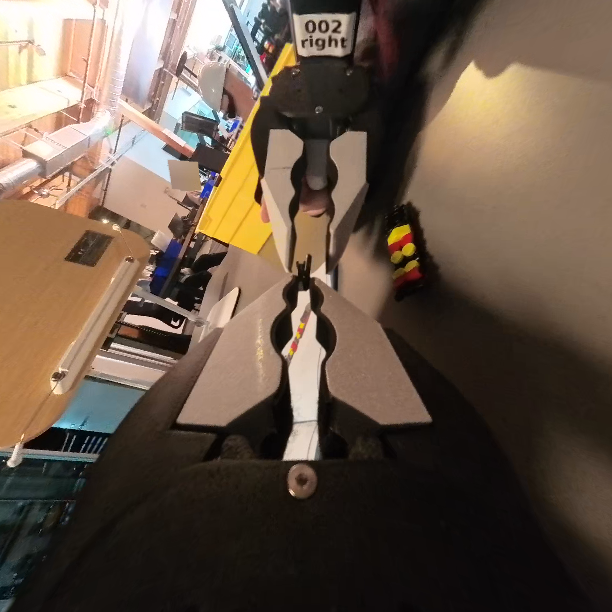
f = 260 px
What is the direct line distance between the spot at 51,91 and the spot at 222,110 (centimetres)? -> 489.8 cm
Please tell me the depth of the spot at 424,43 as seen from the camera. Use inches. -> 9.8 in
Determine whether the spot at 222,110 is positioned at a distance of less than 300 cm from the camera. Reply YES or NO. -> YES
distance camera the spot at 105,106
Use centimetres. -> 468.3 cm
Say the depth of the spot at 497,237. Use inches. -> 4.8 in
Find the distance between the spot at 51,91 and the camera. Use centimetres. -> 405.2 cm
